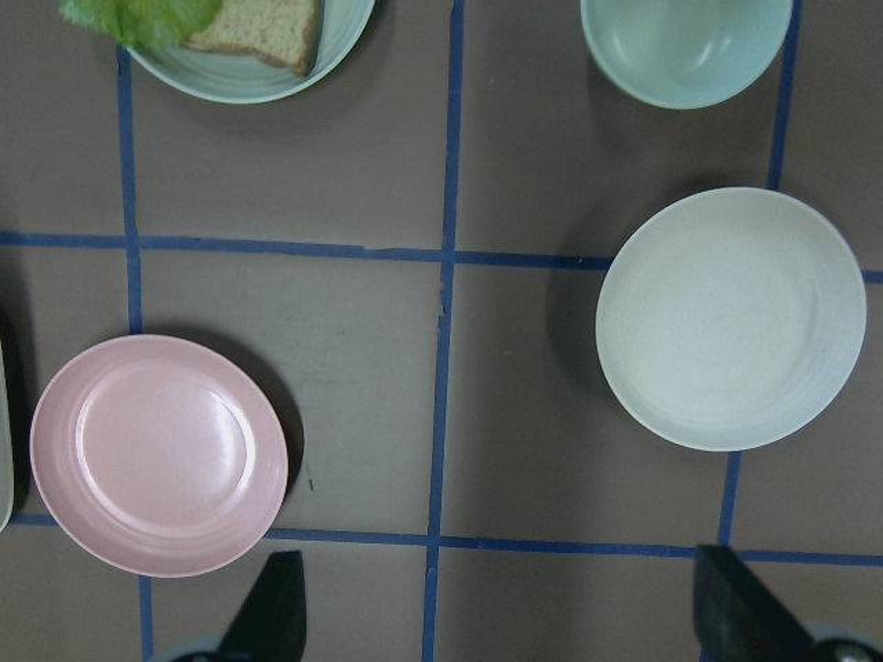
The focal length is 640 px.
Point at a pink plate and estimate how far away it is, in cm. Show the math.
Position in the image: (160, 458)
Endpoints: (32, 455), (286, 455)
Size in the image = 286 - 32 = 254 px
Actual size ≈ 20.3 cm
Distance from the camera = focal length × actual size / size in the image = 640 × 20.3 / 254 = 51.1 cm
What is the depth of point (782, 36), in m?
0.421
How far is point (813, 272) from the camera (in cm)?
48.2
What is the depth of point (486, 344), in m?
0.506
